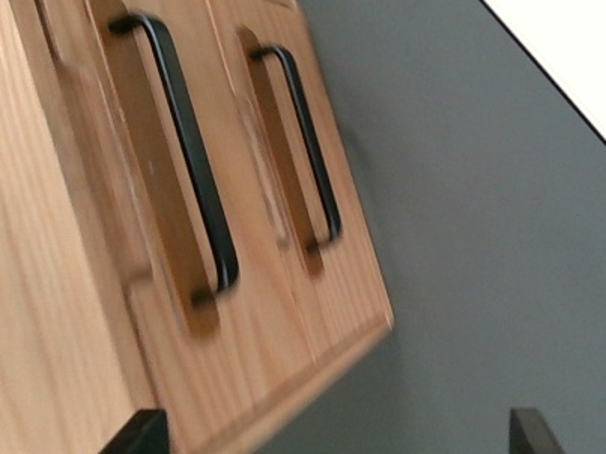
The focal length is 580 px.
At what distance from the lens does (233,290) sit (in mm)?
369

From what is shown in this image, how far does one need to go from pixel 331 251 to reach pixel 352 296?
0.158 feet

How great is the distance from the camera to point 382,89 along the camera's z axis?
553 mm

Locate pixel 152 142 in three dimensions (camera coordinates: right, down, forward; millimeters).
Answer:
(-82, -47, 332)

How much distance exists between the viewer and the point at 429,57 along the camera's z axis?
525 millimetres

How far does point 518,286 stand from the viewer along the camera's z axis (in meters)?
0.52

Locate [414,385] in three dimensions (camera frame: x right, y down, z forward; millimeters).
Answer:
(114, 161, 582)

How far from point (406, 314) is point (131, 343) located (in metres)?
0.34

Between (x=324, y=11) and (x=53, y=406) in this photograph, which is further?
(x=324, y=11)

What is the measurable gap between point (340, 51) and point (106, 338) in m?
0.38

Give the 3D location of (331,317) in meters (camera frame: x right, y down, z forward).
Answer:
(0.024, 0.074, 0.475)

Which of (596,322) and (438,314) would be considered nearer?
(596,322)

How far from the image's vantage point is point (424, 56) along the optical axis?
0.53 metres

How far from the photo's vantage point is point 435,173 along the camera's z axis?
540mm

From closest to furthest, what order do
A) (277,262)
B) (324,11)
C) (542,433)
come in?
(542,433) → (277,262) → (324,11)

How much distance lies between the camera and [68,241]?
0.942ft

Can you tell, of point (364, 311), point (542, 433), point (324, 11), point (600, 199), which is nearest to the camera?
point (542, 433)

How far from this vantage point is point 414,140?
0.55m

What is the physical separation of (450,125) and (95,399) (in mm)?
375

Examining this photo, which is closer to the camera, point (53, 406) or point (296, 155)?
point (53, 406)

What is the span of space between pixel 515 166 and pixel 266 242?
0.796 feet

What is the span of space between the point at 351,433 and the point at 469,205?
0.28 m

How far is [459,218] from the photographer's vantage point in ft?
1.76
